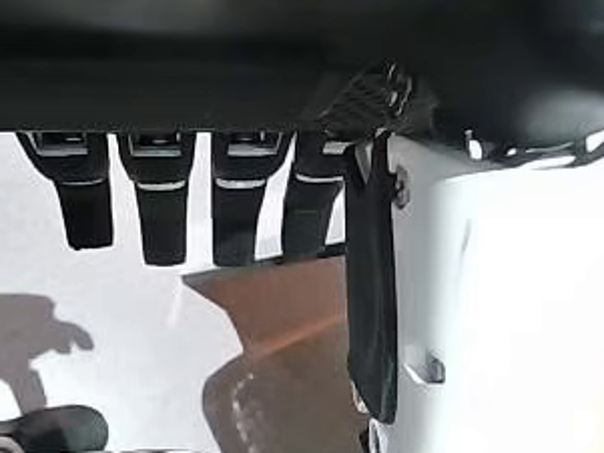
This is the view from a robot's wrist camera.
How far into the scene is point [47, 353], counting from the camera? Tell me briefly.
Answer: Along the camera's viewing axis, point [47, 353] is 22.4 inches out.
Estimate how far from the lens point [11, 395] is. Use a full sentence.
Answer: From the viewpoint of this photo, point [11, 395] is 21.4 inches away.
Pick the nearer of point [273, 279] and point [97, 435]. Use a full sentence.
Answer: In this photo, of point [273, 279] and point [97, 435], the one closer to the camera is point [97, 435].
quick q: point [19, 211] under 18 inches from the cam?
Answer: no
